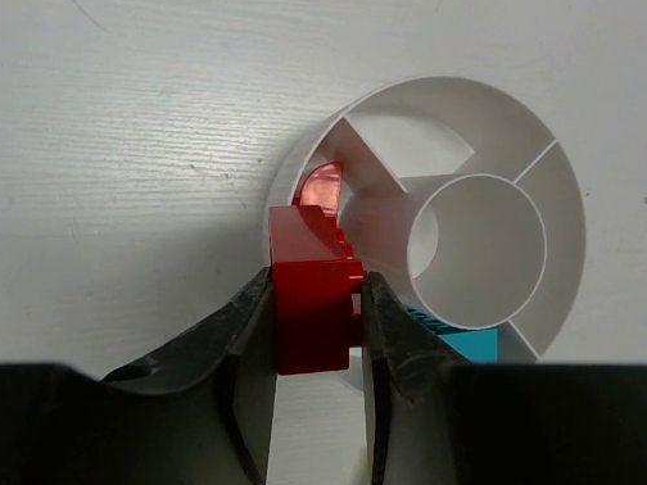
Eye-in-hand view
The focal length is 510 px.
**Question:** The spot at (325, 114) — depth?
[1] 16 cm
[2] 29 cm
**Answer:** 2

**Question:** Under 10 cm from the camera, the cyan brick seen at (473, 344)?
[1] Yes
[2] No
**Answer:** 2

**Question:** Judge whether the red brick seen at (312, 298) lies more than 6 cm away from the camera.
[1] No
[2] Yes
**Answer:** 2

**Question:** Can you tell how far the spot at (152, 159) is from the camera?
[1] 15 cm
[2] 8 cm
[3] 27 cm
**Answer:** 3

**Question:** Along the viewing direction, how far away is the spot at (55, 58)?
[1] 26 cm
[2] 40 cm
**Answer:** 1

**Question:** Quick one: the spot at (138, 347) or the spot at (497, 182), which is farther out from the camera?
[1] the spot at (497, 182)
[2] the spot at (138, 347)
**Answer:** 2

